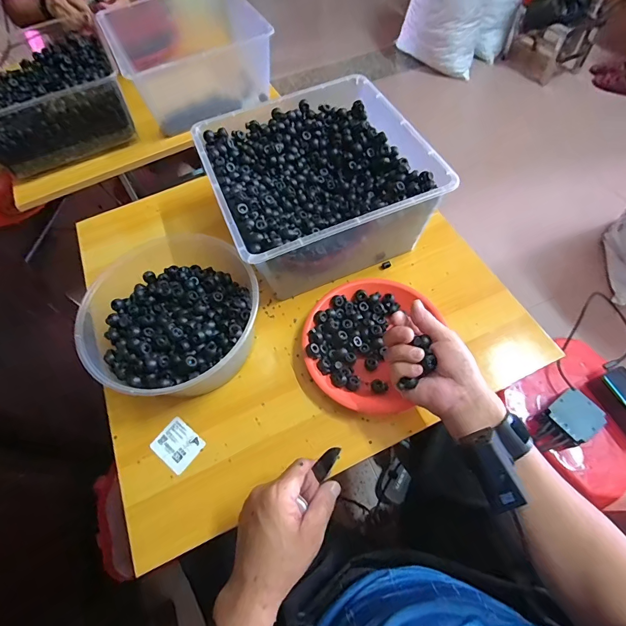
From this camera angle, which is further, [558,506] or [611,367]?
[611,367]

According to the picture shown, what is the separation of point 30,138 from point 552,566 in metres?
0.980

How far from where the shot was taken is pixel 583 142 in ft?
4.342

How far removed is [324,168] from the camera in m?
0.596

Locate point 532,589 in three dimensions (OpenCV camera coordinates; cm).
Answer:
(23.6, 29.7, 39.0)

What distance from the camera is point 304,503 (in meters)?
0.377

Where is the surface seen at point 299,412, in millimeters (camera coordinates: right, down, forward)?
(-19, 134, 487)

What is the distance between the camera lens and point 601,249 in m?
1.066

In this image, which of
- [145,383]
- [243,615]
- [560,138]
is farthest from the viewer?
[560,138]

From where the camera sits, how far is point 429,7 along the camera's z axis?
136.8 centimetres

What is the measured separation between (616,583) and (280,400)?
374 millimetres

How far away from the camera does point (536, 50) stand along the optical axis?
1.471 meters

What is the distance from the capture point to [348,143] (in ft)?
1.942

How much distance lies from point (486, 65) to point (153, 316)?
168.4 centimetres

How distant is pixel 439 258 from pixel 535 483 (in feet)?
1.119

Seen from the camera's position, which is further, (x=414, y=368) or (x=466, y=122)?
(x=466, y=122)

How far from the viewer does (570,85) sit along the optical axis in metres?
1.433

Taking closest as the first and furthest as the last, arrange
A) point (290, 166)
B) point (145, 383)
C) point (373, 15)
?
point (145, 383)
point (290, 166)
point (373, 15)

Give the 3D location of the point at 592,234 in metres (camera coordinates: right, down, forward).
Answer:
(0.826, -0.233, 1.075)

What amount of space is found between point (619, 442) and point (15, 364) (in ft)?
3.503

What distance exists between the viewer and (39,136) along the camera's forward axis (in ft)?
2.202

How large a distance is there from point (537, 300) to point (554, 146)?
2.356 feet

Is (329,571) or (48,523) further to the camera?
(48,523)
